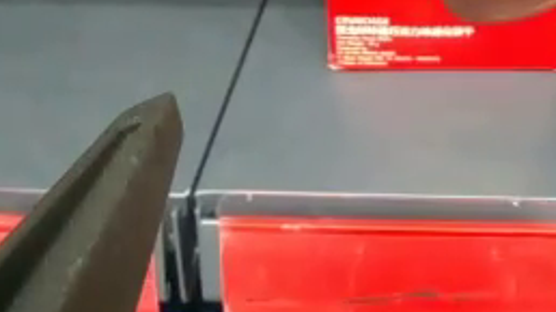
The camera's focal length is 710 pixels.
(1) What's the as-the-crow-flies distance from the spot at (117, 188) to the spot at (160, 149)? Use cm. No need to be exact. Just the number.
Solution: 2
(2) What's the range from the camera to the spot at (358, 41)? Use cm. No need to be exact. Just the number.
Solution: 30
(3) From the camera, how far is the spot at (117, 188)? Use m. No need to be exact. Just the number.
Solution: 0.11
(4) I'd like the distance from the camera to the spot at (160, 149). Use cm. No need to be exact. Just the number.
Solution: 12
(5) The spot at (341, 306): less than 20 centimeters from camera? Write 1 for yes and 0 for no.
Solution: 0
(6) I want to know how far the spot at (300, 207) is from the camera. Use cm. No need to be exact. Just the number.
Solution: 25
